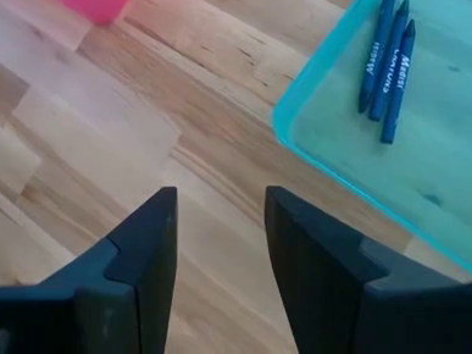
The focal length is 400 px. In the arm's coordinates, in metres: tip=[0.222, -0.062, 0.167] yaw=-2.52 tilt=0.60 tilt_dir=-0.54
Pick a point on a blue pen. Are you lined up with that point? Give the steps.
Blue pen: pixel (388, 4)
Where the gripper would land if it went straight down: (269, 206)
Offset right in the image: about 0.087 m
Offset up in the image: about 0.141 m
Image right, in the arm's axes = (cos(yaw), sin(yaw)) = (cos(-2.52), sin(-2.52)) = (-0.813, -0.582)
Image up, in the arm's axes = (-sin(yaw), cos(yaw)) = (0.582, -0.813)
Move = offset right * image right + offset up * image up = 0.087 * (-0.813, -0.582) + 0.141 * (0.582, -0.813) = (0.011, -0.165) m
Target = tip + move = (0.222, -0.062) + (0.011, -0.165) = (0.233, -0.227) m
Distance to move = sqrt(0.011^2 + (-0.165)^2) = 0.165 m
Lined up (within 0.02 m)? 0.165 >= 0.02, so no
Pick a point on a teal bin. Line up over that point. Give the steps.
Teal bin: pixel (468, 178)
Where the gripper would land if it went straight down: (269, 206)
Offset right in the image: about 0.129 m
Offset up in the image: about 0.018 m
Image right, in the arm's axes = (cos(yaw), sin(yaw)) = (cos(-2.52), sin(-2.52)) = (-0.813, -0.582)
Image up, in the arm's axes = (-sin(yaw), cos(yaw)) = (0.582, -0.813)
Move = offset right * image right + offset up * image up = 0.129 * (-0.813, -0.582) + 0.018 * (0.582, -0.813) = (-0.094, -0.090) m
Target = tip + move = (0.222, -0.062) + (-0.094, -0.090) = (0.128, -0.152) m
Distance to move = sqrt((-0.094)^2 + (-0.090)^2) = 0.130 m
Lined up to begin with (within 0.02 m)? 0.130 >= 0.02, so no
